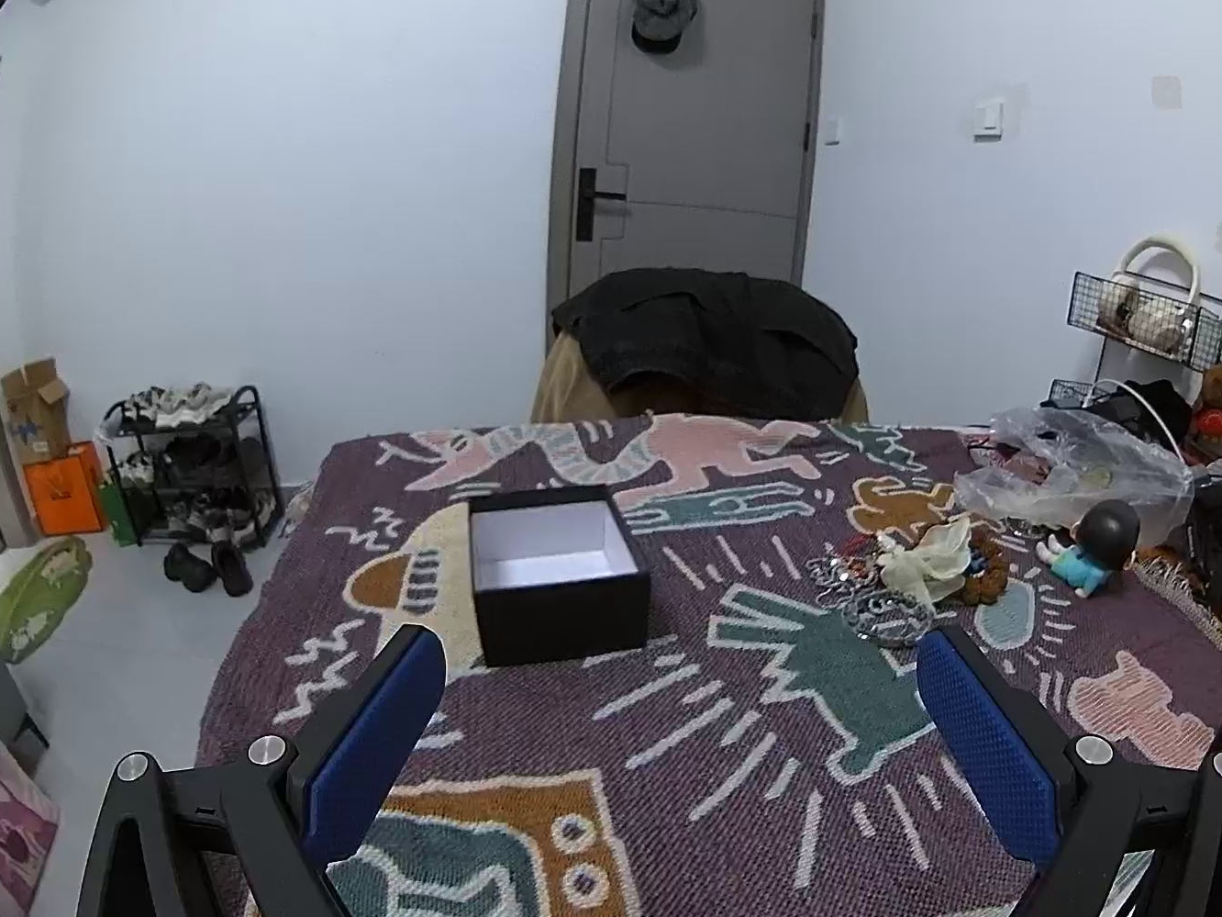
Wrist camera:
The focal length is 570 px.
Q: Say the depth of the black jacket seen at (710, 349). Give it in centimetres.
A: 85.6 centimetres
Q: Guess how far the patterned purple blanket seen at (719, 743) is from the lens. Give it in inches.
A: 11.0 inches
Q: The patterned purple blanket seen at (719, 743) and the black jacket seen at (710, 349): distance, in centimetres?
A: 66.4 centimetres
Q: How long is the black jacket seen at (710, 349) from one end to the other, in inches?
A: 19.4 inches
